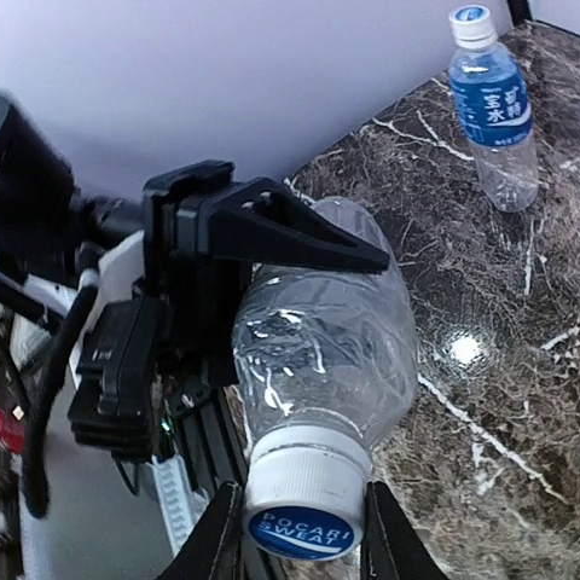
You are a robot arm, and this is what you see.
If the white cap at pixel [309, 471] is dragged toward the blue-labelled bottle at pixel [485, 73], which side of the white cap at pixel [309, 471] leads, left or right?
Right.
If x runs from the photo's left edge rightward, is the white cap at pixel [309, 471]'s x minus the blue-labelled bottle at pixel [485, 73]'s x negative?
Yes.
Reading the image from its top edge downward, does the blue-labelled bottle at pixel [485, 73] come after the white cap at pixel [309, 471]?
No.
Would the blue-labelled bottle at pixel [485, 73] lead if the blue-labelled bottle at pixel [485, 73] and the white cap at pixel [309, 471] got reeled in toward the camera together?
No.
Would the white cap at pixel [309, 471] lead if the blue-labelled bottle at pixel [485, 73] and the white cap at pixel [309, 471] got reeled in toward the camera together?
Yes.
